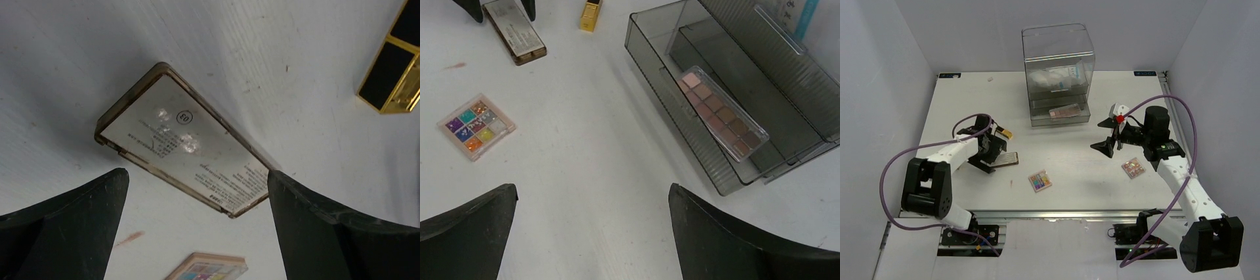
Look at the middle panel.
side offset the long pink-toned palette located at (723,123) (m; count right as positive): 0.150
